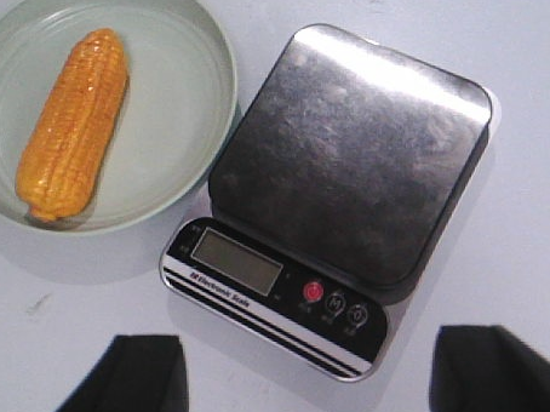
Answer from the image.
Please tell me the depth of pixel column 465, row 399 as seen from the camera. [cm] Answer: Its depth is about 9.5 cm.
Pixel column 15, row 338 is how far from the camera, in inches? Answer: Approximately 15.5 in.
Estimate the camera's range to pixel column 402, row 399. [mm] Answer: I'd say 347 mm.
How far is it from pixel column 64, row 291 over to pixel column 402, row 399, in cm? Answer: They're about 22.7 cm apart.
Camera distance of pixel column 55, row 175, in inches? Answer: I'd estimate 15.0 in.
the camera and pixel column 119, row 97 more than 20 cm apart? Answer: yes
